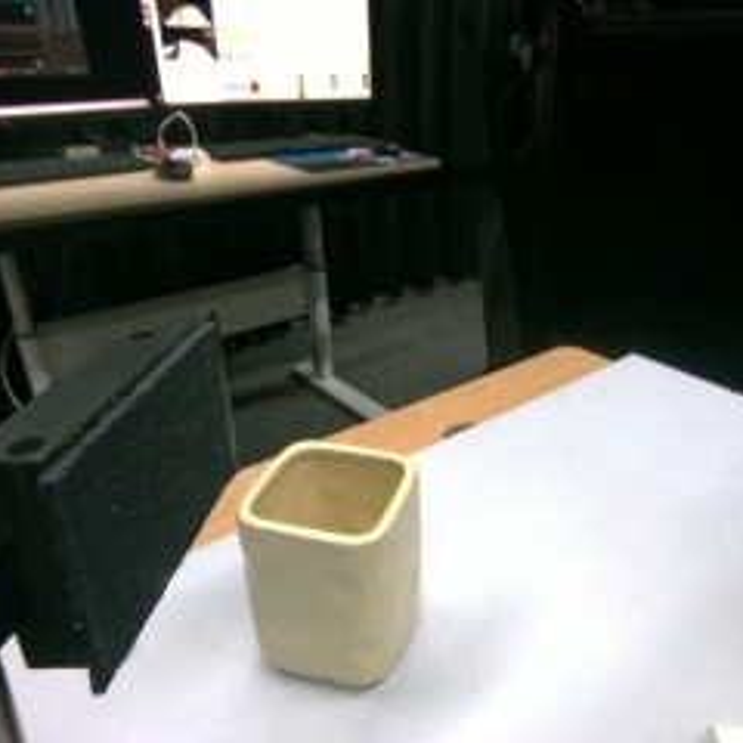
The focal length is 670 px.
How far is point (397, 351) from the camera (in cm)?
227.8
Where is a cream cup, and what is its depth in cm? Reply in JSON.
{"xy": [329, 558], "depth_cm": 32.0}
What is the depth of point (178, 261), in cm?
201.1
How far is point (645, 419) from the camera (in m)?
0.650
